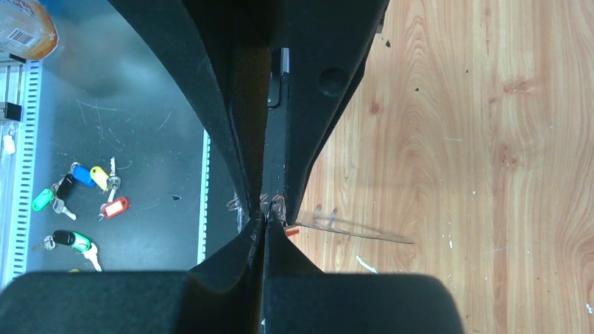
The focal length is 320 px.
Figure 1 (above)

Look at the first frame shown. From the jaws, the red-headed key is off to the left as seen in the photo.
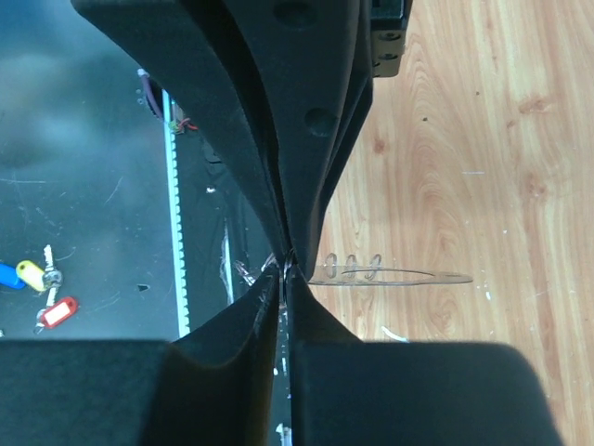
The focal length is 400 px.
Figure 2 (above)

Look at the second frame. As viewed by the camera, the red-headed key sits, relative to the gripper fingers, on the left.
